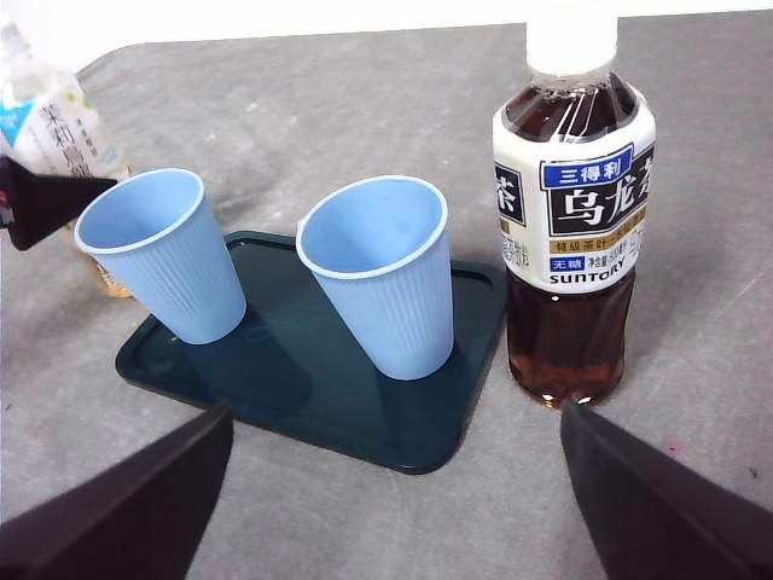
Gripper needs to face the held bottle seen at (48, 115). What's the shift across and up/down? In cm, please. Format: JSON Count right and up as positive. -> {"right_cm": -22.2, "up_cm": 4.9}
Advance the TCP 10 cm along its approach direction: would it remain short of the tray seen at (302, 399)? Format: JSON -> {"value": true}
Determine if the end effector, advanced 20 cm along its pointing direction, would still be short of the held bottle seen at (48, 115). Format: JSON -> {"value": true}
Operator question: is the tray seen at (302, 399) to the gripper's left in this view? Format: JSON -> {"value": true}
